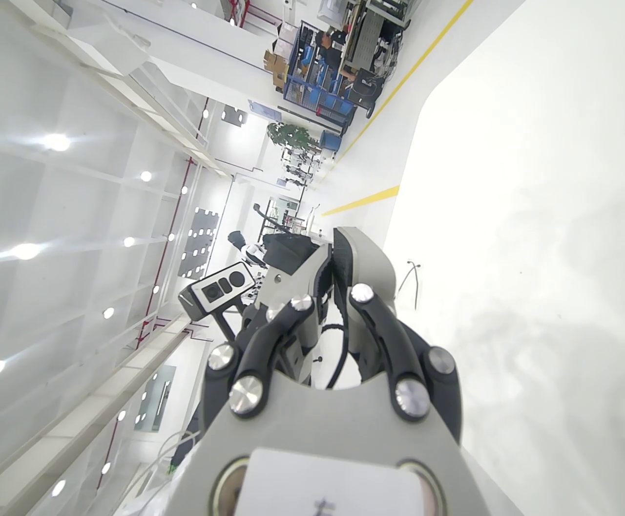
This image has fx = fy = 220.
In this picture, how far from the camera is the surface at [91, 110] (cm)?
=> about 456 cm
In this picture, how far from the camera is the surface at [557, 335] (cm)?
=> about 19 cm
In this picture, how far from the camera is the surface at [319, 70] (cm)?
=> about 438 cm
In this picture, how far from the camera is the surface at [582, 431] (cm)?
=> about 16 cm
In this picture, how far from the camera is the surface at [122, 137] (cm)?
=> about 524 cm
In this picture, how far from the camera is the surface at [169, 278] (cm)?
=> about 685 cm
